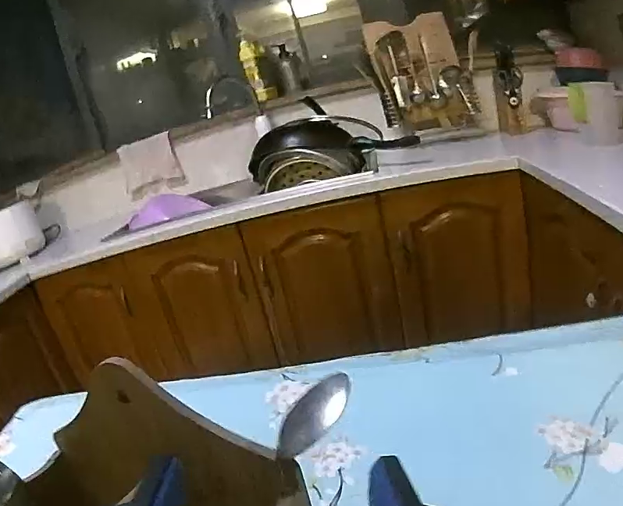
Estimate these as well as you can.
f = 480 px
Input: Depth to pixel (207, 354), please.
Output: 1.3 meters
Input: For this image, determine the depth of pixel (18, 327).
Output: 1.2 meters
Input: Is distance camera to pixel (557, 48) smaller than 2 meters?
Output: yes
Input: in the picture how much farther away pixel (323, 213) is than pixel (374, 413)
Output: 0.8 meters
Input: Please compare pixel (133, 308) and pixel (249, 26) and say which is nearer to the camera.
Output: pixel (133, 308)
